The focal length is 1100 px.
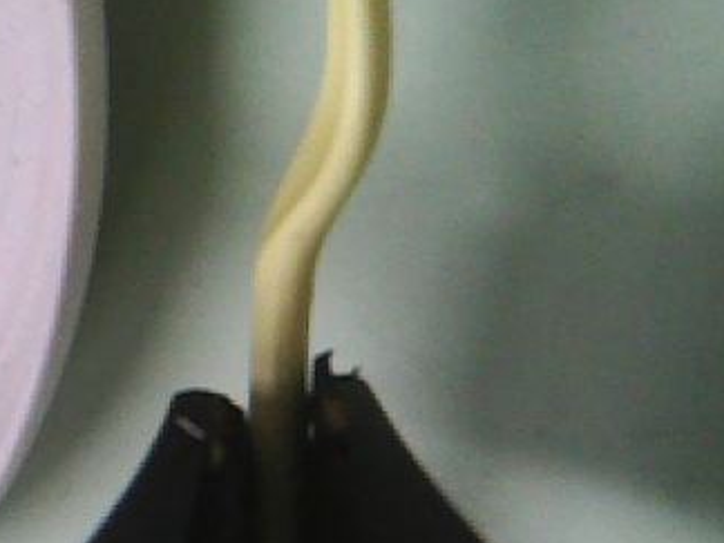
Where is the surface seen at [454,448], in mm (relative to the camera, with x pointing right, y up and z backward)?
(13, -24, -158)

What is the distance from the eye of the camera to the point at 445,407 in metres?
0.157

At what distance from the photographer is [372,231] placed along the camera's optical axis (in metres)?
0.155

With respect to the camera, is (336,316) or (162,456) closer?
(162,456)

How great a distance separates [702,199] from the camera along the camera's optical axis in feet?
0.454

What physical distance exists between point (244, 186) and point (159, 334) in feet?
0.095

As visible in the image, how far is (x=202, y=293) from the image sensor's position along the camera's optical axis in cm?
16.7

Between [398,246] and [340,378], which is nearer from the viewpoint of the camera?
[340,378]

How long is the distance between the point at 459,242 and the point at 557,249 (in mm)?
13

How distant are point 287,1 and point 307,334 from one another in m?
0.052

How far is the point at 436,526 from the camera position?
0.290 feet

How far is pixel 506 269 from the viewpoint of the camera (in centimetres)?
14.9

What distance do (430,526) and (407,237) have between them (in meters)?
0.069

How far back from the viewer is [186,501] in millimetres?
89

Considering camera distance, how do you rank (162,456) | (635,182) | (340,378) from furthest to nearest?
1. (635,182)
2. (340,378)
3. (162,456)

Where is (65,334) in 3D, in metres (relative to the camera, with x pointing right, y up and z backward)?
(-0.040, -0.009, -0.148)

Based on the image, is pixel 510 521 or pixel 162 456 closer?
pixel 162 456

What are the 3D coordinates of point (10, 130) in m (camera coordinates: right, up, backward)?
(-0.056, 0.022, -0.170)

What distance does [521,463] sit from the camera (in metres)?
0.155

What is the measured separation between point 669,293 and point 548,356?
18mm

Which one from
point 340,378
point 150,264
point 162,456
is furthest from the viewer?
point 150,264

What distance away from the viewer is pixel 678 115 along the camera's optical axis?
13.7 cm

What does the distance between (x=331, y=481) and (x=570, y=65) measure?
0.228 feet
